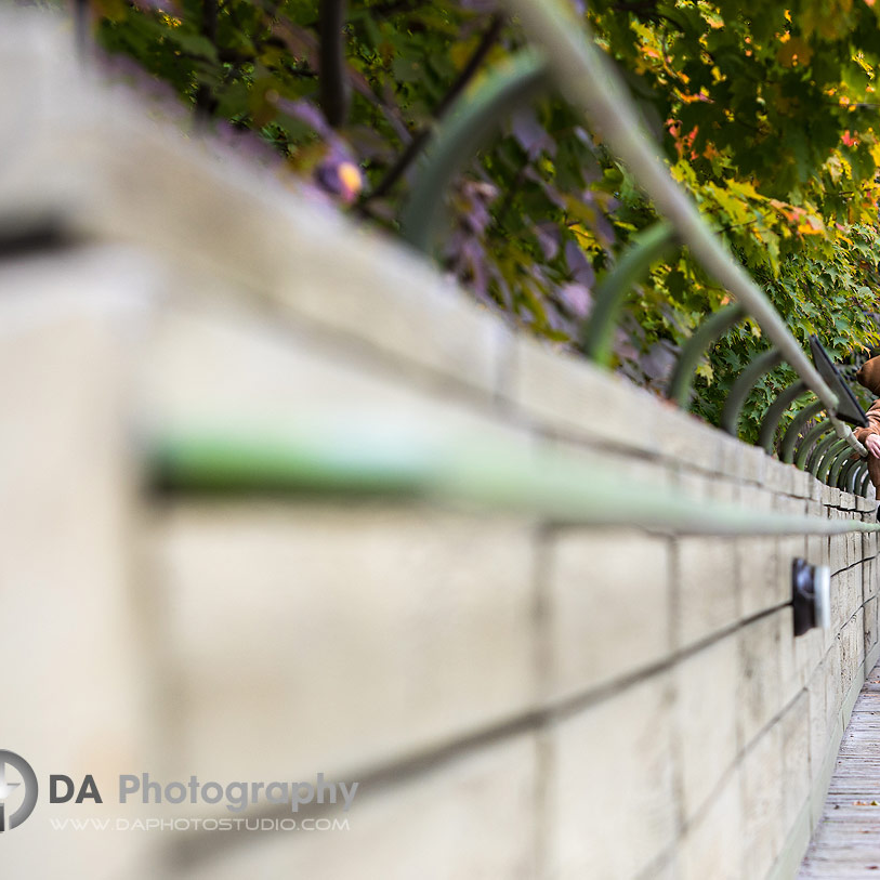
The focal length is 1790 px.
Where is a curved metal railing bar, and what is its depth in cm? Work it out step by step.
Position in the image: (469, 139)
Edges: (403, 234), (535, 49)
Span in the image = √((535 - 403)² + (234 - 49)²) = 227 px
Real span ≈ 39.2 cm
Distance = focal length · real span / span in the image = 1790 · 39.2 / 227 = 309.1 cm
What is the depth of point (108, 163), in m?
2.57
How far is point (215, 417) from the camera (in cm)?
258.9
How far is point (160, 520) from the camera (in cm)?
255.3
